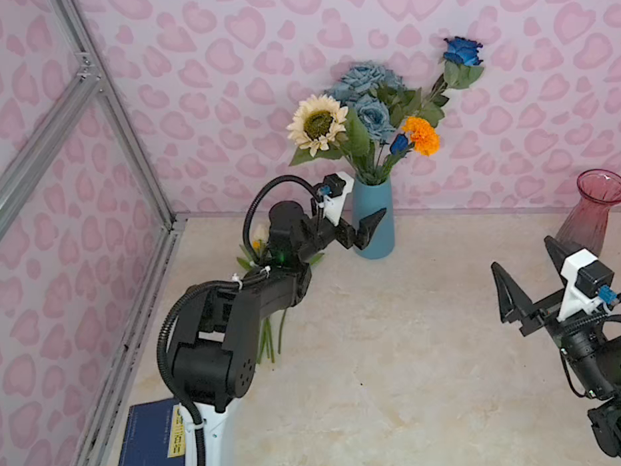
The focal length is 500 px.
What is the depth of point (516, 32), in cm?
93.6
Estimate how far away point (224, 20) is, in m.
0.904
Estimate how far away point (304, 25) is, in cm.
91.6
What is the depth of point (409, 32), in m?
0.930
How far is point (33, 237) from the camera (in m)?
0.814
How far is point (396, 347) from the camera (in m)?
0.999
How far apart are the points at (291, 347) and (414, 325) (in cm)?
25.6
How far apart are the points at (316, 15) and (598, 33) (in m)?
0.525
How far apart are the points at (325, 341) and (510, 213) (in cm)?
55.9
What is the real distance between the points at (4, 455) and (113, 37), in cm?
72.4
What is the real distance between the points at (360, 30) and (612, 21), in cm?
46.3
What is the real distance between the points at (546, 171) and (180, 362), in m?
0.913
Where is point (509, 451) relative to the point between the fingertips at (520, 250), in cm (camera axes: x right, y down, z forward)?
3.6, 34.9, 19.5
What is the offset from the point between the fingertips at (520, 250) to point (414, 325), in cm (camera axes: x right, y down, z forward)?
-11.7, 15.1, 36.1
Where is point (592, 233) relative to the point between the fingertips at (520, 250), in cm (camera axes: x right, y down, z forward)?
25.2, -4.0, 35.7
